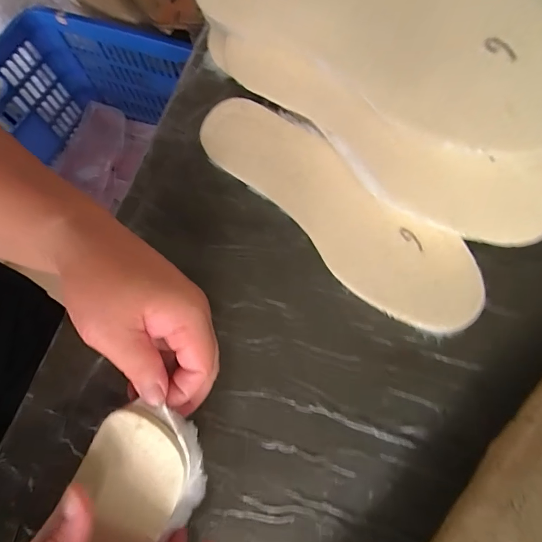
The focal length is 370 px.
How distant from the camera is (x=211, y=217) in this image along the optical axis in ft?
1.090

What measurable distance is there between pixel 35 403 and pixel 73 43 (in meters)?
0.806

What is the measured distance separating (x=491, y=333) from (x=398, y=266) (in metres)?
0.089

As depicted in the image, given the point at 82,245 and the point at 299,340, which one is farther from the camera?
the point at 299,340

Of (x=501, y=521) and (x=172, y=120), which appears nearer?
(x=501, y=521)

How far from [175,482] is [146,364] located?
0.069m

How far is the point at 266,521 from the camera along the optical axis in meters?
0.256

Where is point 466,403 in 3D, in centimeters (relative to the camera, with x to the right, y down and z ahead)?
(14.3, 9.7, 26.9)

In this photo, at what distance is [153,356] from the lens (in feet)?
0.718

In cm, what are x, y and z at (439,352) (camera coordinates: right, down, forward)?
(12.9, 6.2, 28.1)

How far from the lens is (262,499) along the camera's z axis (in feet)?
0.857

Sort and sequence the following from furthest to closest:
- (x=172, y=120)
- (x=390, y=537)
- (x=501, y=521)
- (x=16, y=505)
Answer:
(x=172, y=120) > (x=16, y=505) > (x=390, y=537) > (x=501, y=521)

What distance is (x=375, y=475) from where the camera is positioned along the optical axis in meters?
0.258

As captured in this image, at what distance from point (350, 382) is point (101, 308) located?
18.3cm

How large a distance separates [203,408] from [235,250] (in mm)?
128

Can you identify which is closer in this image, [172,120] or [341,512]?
[341,512]

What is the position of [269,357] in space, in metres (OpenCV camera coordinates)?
(-0.001, 0.068, 0.292)

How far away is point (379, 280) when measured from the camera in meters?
0.287

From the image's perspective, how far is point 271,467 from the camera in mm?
268

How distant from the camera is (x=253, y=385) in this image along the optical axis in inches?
11.22

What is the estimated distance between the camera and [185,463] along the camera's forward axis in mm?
213

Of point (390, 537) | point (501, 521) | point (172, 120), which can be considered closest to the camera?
point (501, 521)

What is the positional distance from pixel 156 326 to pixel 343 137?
0.195 m
